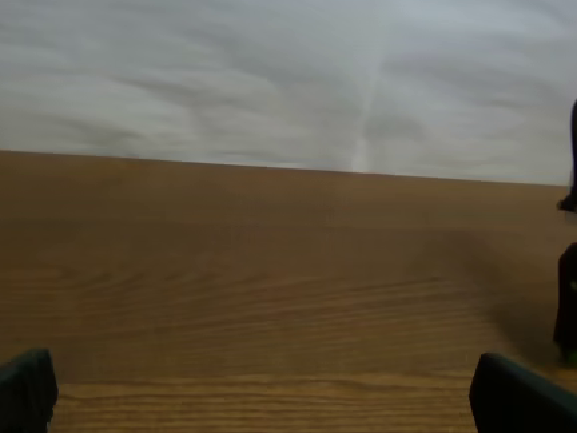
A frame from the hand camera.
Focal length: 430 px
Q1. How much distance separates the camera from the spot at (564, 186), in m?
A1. 0.76 m

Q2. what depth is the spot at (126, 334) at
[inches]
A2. 13 in

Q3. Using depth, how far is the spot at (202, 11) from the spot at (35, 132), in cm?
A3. 28 cm

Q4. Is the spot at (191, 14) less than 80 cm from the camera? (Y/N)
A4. Y

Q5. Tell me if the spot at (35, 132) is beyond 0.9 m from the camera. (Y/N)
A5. N

